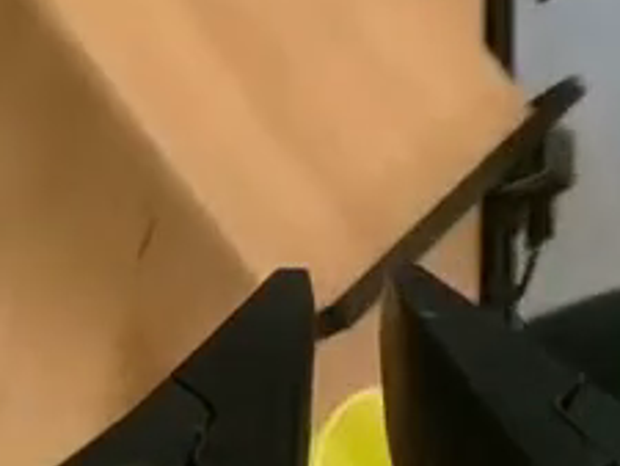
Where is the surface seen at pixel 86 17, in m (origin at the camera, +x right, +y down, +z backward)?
(-0.089, -0.085, -0.345)

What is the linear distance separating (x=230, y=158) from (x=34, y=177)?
0.528 feet

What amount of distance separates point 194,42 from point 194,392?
0.314m

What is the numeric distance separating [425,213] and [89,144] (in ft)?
0.660

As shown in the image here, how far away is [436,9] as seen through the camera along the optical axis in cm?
45.5

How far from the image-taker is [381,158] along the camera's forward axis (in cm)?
40.2

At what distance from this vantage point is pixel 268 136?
14.71 inches

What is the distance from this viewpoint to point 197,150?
353 millimetres

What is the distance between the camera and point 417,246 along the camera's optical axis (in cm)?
39.6

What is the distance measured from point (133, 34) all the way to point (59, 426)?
0.665ft

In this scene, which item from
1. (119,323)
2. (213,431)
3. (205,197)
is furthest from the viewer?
(119,323)

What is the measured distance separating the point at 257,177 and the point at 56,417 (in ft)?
0.566

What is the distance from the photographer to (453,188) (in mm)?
419

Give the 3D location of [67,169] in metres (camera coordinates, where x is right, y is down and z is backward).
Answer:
(-0.134, -0.035, -0.483)

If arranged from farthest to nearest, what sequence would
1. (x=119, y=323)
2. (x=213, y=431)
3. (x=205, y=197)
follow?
(x=119, y=323), (x=205, y=197), (x=213, y=431)

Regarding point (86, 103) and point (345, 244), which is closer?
point (345, 244)

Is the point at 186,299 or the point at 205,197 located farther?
the point at 186,299

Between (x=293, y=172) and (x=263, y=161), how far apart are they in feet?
0.049

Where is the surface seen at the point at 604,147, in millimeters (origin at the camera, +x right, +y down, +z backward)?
(701, -208, -2157)

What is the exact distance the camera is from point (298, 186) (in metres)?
0.373

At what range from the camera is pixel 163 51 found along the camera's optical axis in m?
0.358

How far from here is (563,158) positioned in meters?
0.621

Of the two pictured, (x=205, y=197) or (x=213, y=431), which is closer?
(x=213, y=431)
